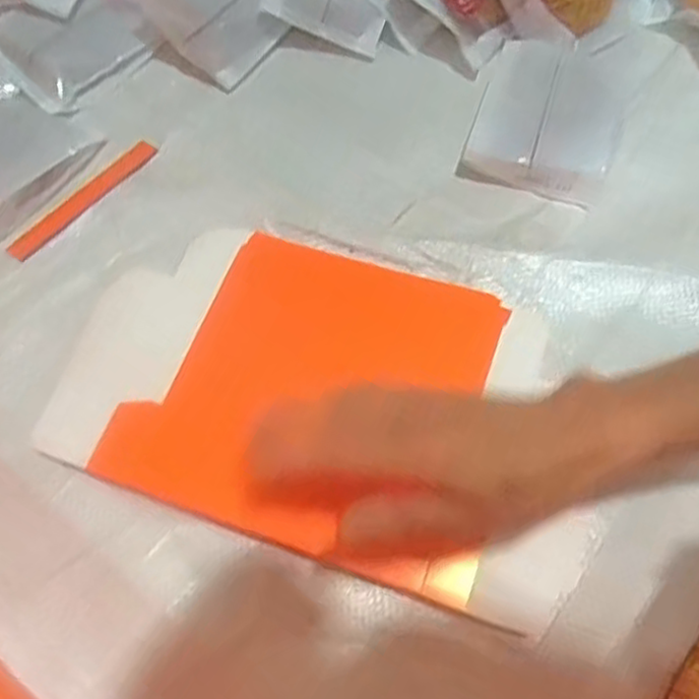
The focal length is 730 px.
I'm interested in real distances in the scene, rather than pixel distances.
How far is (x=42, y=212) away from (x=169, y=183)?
0.08 m

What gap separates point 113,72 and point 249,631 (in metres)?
0.39

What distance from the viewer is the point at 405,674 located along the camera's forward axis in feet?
1.21

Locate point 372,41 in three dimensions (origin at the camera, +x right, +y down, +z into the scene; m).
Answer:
(0.017, -0.224, 0.532)

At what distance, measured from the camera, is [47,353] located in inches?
17.33

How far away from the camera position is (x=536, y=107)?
0.48 meters

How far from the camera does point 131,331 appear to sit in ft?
1.43

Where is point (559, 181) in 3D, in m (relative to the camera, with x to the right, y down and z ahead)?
(0.134, -0.108, 0.469)

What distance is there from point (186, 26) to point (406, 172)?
0.18 meters

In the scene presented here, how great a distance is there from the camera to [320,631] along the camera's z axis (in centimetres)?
37.5

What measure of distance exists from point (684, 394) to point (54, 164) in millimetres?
409

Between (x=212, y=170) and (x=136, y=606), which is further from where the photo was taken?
(x=212, y=170)

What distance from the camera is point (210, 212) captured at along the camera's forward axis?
1.563 ft

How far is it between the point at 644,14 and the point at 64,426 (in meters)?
0.49

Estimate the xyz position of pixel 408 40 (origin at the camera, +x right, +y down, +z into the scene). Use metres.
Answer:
(0.043, -0.224, 0.532)

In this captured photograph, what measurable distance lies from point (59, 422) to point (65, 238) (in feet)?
0.42

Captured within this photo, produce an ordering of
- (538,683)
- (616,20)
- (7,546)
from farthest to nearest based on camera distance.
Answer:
(616,20) > (7,546) > (538,683)

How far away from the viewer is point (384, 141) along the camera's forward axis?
1.685 ft

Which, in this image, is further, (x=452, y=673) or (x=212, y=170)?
(x=212, y=170)

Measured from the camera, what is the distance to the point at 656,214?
1.561 ft

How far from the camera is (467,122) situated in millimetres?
514

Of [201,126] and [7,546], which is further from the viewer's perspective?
[201,126]

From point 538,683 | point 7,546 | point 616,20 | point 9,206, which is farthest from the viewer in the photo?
point 616,20
